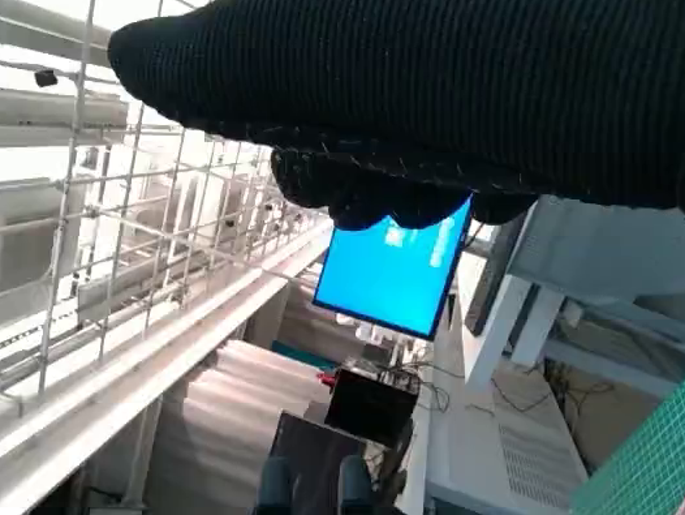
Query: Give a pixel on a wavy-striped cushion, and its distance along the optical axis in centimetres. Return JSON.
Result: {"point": null, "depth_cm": null}
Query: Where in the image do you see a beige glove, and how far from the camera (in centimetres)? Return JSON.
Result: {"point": null, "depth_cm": null}
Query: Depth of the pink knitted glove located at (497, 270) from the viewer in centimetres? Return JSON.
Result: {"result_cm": null}
